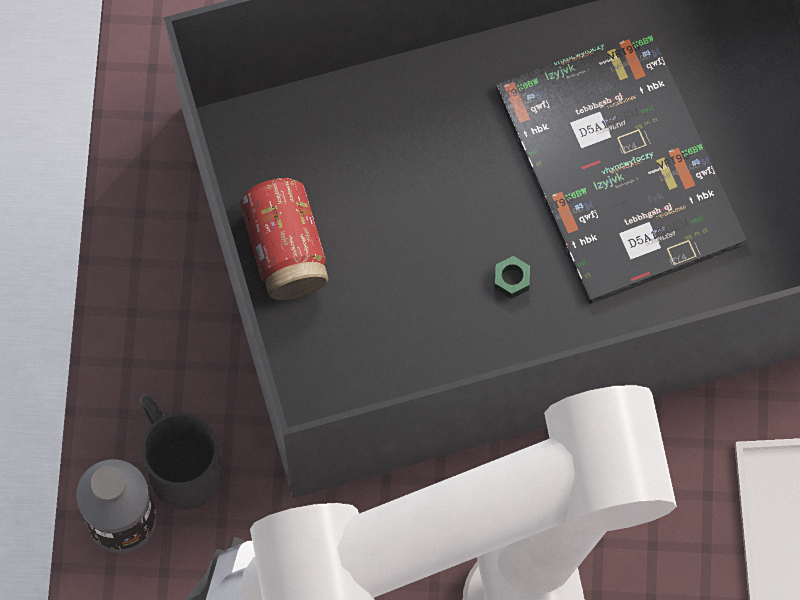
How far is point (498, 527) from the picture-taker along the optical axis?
226.9 centimetres

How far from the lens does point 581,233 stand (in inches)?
112.17

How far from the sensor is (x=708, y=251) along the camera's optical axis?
2.84 m

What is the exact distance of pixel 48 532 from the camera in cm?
355.4

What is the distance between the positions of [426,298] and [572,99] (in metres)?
0.24

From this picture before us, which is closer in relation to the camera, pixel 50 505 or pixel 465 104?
pixel 465 104

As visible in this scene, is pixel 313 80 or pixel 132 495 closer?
pixel 132 495

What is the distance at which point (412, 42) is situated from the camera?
9.527ft

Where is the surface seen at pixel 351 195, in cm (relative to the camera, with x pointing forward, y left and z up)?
(287.7, 4.6, 9.9)

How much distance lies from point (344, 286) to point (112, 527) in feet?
1.10

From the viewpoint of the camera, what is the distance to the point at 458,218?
2870 mm

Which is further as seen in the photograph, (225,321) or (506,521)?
(225,321)

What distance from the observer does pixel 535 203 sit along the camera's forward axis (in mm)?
2874

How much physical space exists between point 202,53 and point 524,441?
46.4 cm

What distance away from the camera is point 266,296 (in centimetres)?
284.6

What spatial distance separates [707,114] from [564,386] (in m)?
0.36

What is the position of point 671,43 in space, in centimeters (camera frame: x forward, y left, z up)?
(292.3, -26.1, 24.7)
